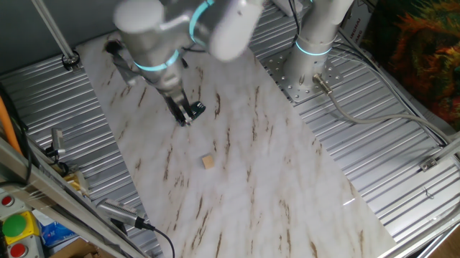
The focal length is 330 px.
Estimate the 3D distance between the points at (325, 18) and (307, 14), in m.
0.066
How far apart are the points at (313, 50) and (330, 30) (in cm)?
9.3
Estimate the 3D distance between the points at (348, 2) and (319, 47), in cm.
17.3
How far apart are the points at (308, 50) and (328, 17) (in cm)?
14.9
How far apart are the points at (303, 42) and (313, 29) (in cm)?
6.9
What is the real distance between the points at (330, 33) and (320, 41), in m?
0.038
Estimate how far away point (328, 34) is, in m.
1.015
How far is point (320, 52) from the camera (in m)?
1.086
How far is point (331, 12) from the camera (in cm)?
92.7
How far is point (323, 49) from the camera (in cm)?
107.7
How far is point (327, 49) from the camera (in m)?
1.091
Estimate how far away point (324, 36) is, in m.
1.023
